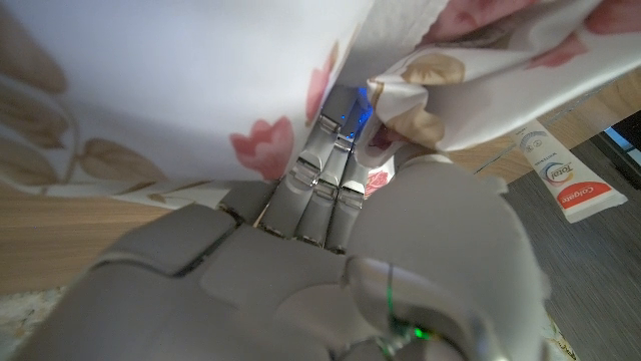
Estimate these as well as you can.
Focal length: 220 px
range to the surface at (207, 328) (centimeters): 4.7
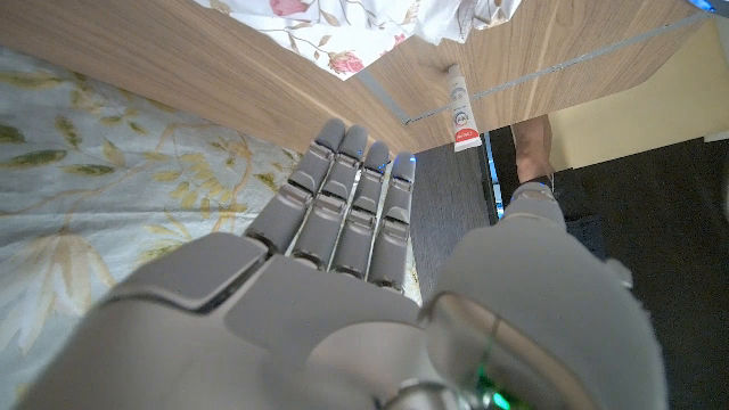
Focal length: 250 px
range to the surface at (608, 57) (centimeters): 42.9
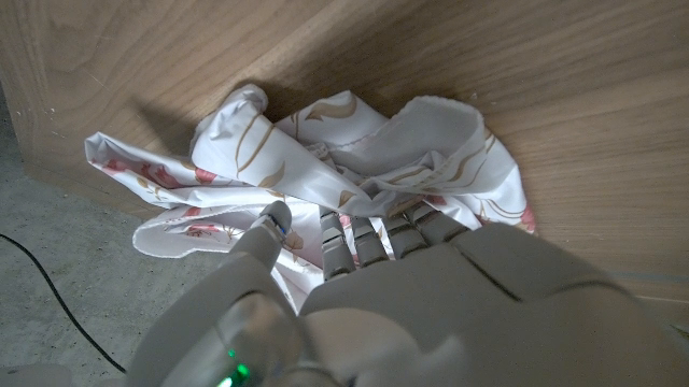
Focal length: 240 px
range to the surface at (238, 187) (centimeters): 16.8
